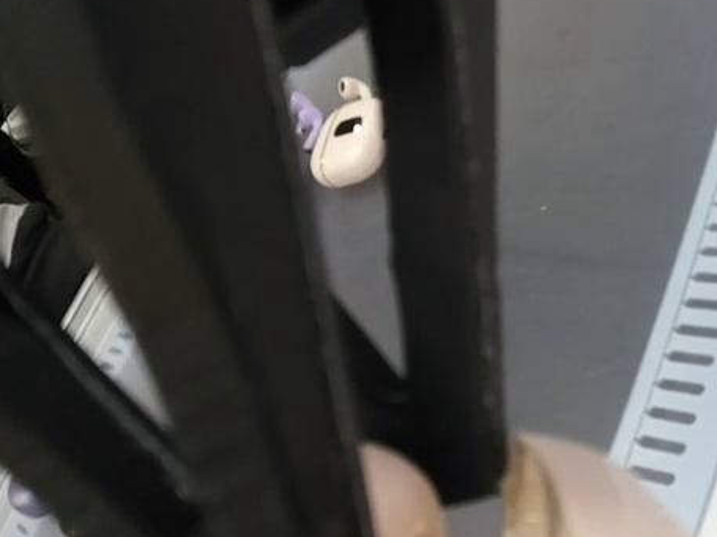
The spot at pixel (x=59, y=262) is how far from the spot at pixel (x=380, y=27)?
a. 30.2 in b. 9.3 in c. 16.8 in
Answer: a. 30.2 in
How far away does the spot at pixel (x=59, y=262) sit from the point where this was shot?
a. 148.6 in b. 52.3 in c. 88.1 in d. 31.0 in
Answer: d. 31.0 in
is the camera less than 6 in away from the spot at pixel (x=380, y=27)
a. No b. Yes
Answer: b. Yes
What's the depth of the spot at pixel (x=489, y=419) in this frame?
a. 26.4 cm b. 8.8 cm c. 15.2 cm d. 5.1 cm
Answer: b. 8.8 cm
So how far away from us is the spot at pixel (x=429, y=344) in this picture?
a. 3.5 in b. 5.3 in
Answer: a. 3.5 in
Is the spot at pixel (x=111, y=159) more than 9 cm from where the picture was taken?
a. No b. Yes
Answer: a. No
